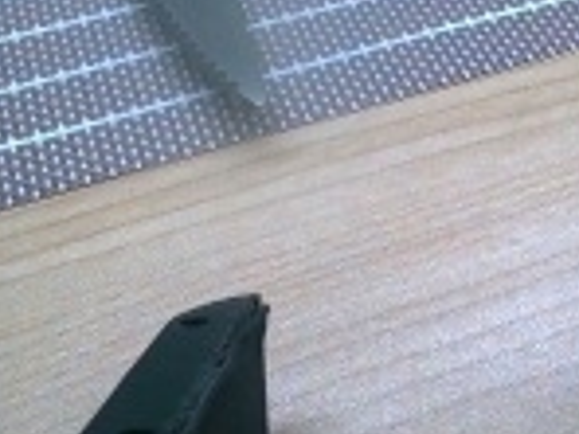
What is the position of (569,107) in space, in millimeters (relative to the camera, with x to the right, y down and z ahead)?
(46, -18, 137)

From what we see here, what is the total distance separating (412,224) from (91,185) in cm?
4.9

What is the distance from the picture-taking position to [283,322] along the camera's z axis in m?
0.118

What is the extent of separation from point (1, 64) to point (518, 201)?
0.090 m

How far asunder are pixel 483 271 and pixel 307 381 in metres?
0.030

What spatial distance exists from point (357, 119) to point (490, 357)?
0.155 ft

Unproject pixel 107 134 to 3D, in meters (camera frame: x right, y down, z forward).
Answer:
(-0.028, -0.012, 0.142)

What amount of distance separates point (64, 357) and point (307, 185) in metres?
0.043

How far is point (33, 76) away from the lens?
0.152 m

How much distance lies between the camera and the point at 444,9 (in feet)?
0.501

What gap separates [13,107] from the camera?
148 millimetres

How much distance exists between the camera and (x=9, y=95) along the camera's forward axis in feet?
0.491

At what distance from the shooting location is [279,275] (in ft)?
0.403

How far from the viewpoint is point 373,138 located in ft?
0.448

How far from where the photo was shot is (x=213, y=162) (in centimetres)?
13.7

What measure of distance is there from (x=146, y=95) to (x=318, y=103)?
0.028 metres

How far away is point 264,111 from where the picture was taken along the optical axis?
0.466ft

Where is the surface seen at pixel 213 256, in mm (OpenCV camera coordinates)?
(-11, 6, 126)
